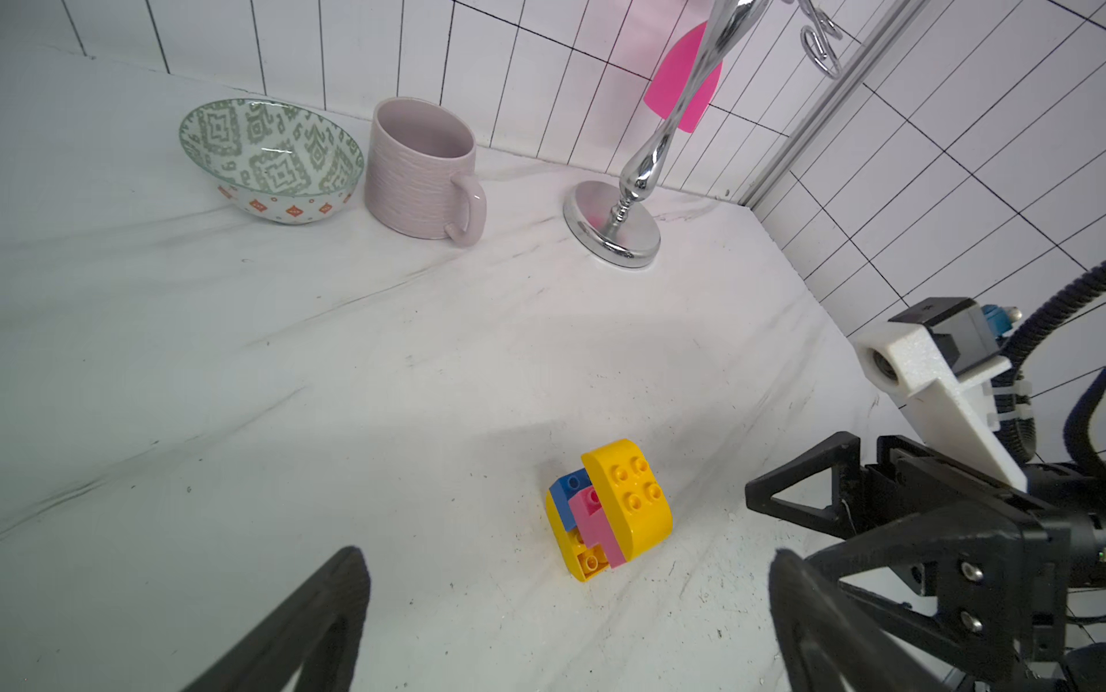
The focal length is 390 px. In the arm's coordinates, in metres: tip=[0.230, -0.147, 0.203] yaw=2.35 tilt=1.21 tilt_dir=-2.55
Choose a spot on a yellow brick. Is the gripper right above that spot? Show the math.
Yellow brick: pixel (585, 560)
Where the gripper would land: (434, 642)
Error right in the image ≈ 0.090 m
Error up in the image ≈ 0.045 m
Image right, in the arm's axes = (cos(yaw), sin(yaw)) = (cos(2.35), sin(2.35)) = (-0.703, 0.711)
Image up, in the arm's axes = (-sin(yaw), cos(yaw)) = (-0.711, -0.703)
Move = error right × image right + error up × image up = 0.090 × (-0.703, 0.711) + 0.045 × (-0.711, -0.703) = (-0.095, 0.032) m
Target = tip + move = (0.230, -0.147) + (-0.095, 0.032) = (0.135, -0.115) m
Length of the move = √((-0.095)² + 0.032²) = 0.100 m
Lined up (within 0.02 m)? 0.100 ≥ 0.02, so no
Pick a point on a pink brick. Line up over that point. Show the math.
Pink brick: pixel (593, 525)
Where the gripper would land: (434, 642)
Error right in the image ≈ 0.077 m
Error up in the image ≈ 0.055 m
Image right, in the arm's axes = (cos(yaw), sin(yaw)) = (cos(2.35), sin(2.35)) = (-0.703, 0.711)
Image up, in the arm's axes = (-sin(yaw), cos(yaw)) = (-0.711, -0.703)
Move = error right × image right + error up × image up = 0.077 × (-0.703, 0.711) + 0.055 × (-0.711, -0.703) = (-0.093, 0.016) m
Target = tip + move = (0.230, -0.147) + (-0.093, 0.016) = (0.137, -0.131) m
Length of the move = √((-0.093)² + 0.016²) = 0.094 m
Lined up before moving (within 0.02 m)? 0.094 ≥ 0.02, so no
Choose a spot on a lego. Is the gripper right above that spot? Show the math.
Lego: pixel (624, 481)
Where the gripper would land: (434, 642)
Error right in the image ≈ 0.077 m
Error up in the image ≈ 0.068 m
Image right, in the arm's axes = (cos(yaw), sin(yaw)) = (cos(2.35), sin(2.35)) = (-0.703, 0.711)
Image up, in the arm's axes = (-sin(yaw), cos(yaw)) = (-0.711, -0.703)
Move = error right × image right + error up × image up = 0.077 × (-0.703, 0.711) + 0.068 × (-0.711, -0.703) = (-0.102, 0.007) m
Target = tip + move = (0.230, -0.147) + (-0.102, 0.007) = (0.128, -0.140) m
Length of the move = √((-0.102)² + 0.007²) = 0.102 m
Lined up (within 0.02 m)? 0.102 ≥ 0.02, so no
